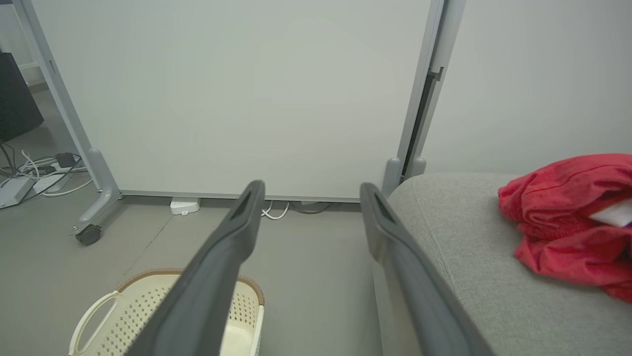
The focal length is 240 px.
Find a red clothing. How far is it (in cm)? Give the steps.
Position in the image: (568, 222)
Opposite edges: (564, 159), (564, 280)
Apparent span = 280 − 159 = 121 px
Actual span ≈ 12.6 cm
Distance = focal length × actual span / apparent span = 240 × 12.6 / 121 = 25.0 cm
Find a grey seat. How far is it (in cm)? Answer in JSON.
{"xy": [473, 267], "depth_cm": 27.6}
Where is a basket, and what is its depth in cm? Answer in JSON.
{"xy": [138, 301], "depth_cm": 47.5}
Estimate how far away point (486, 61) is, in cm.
57.0
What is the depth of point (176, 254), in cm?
69.9
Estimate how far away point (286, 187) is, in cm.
80.0
